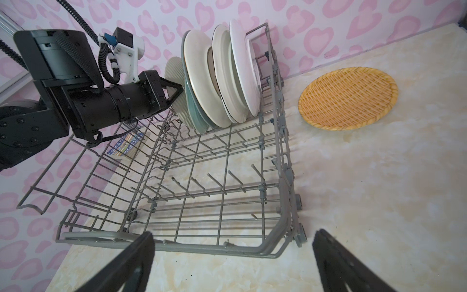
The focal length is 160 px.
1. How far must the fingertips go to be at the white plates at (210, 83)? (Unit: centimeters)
I estimate 30.3 centimeters.
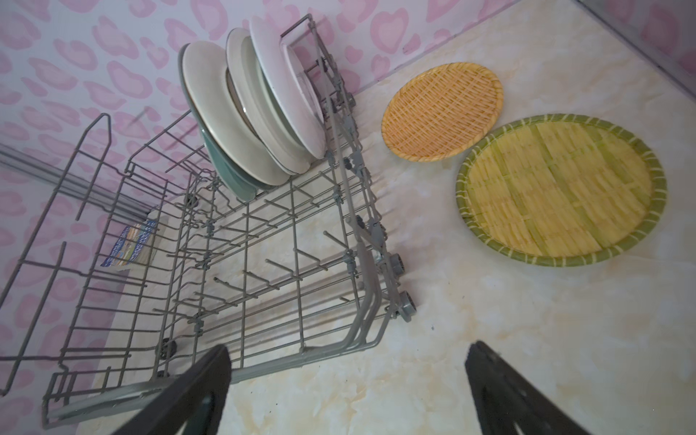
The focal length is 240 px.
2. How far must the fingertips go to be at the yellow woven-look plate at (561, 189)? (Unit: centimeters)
I estimate 31.3 centimeters.
